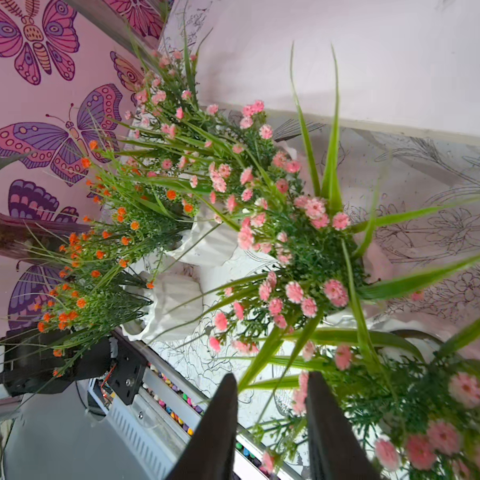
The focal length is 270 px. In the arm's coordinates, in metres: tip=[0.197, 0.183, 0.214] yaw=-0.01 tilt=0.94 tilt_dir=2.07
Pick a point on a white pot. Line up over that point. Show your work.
White pot: at (211, 252)
Spot straight below the gripper: (389, 353)
Offset right in the picture ≈ -0.201 m
Offset up in the picture ≈ 0.110 m
Picture right, in the arm's axes = (cos(yaw), sin(yaw)) = (cos(-0.01), sin(-0.01)) = (1.000, -0.010)
Picture up, in the arm's axes = (-sin(yaw), cos(yaw)) = (0.010, 1.000)
Move = offset right · picture right + offset up · picture up = -0.201 · (1.000, -0.010) + 0.110 · (0.010, 1.000) = (-0.200, 0.112) m
Target = tip + move = (0.197, 0.183) + (-0.200, 0.112) = (-0.003, 0.295) m
Distance to move = √((-0.200)² + 0.112²) = 0.229 m
Lined up to begin with (within 0.02 m)? 0.229 ≥ 0.02, so no
